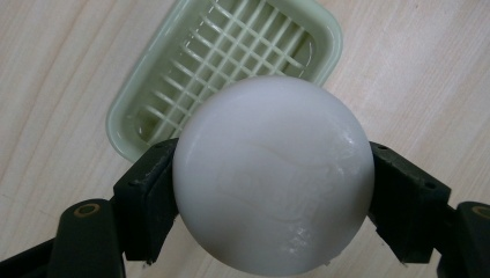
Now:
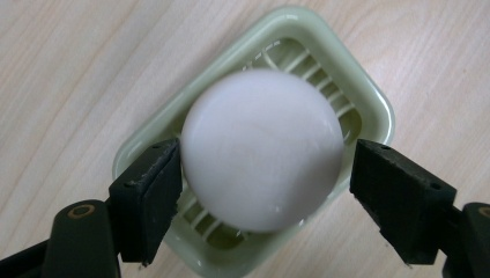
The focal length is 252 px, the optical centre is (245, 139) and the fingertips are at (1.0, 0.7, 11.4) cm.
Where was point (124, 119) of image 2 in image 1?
[106, 77]
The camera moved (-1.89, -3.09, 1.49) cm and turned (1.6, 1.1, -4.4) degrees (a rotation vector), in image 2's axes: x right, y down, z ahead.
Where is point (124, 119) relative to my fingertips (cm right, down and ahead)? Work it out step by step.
Match in image 1: (106, 77)
Lens distortion: small
With the camera's turn undone = (106, 77) rotated by (-1.6, -1.1, 4.4) degrees = (106, 73)
Parallax in y = 73 - 119 = -46 px
Pixels from centre = 73 - 139 = -66 px
Depth = (focal length * move down - pixels from centre * move ahead) / parallax = (252 * (-3.09) - (-66) * 1.49) / (-46) = (-778.68 - (-98.34)) / (-46) = -680.34 / (-46) = 14.8 cm
Right of the camera = (x - centre x) * depth / focal length = (124 - 245) * 14.8 / 252 = -7.1 cm
Down from the camera = (y - centre y) * depth / focal length = (119 - 139) * 14.8 / 252 = -1.2 cm
Offset = (right, down, depth) - fingertips = (-7.1, -1.2, 14.8) - (1.0, 0.7, 11.4) = (-8.1, -1.9, 3.4) cm
Is that point where the fingertips would close? no
